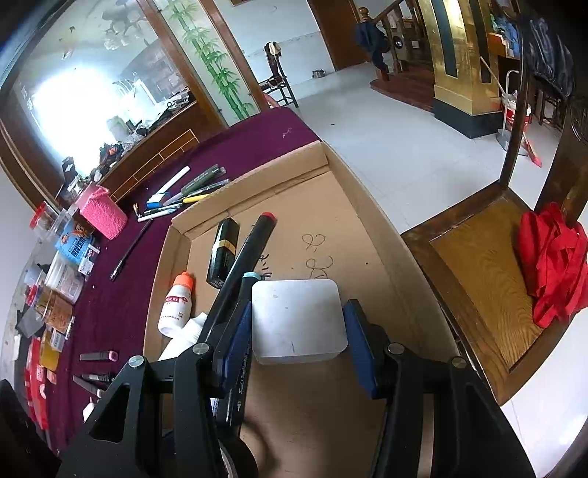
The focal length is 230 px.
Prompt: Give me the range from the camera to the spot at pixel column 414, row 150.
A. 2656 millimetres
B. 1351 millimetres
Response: B

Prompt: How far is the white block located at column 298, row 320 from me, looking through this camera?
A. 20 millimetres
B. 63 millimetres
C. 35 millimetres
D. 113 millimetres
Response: D

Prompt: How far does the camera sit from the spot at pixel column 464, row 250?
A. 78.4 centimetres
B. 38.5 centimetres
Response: B

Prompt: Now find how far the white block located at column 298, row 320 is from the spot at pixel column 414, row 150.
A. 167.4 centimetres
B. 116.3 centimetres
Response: A

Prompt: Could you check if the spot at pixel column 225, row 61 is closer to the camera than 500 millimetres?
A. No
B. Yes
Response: A

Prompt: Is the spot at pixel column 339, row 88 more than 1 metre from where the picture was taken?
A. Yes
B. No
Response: A

